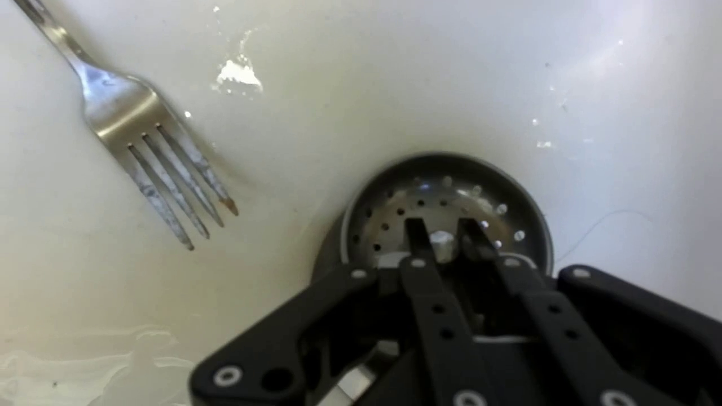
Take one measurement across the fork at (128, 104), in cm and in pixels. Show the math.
Real size ~ 2.6 cm
Opposite edges: (95, 132), (151, 87)
Size in pixels = sqrt((151 - 95)**2 + (132 - 87)**2) = 72 px
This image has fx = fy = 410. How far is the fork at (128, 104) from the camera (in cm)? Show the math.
Distance = focal length * real size / size in pixels = 410 * 2.6 / 72 = 14.8 cm
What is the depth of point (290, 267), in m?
0.173
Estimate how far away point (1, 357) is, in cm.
14.4
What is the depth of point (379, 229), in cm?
18.0
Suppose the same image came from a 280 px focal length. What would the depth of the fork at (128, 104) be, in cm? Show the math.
Distance = focal length * real size / size in pixels = 280 * 2.6 / 72 = 10.1 cm
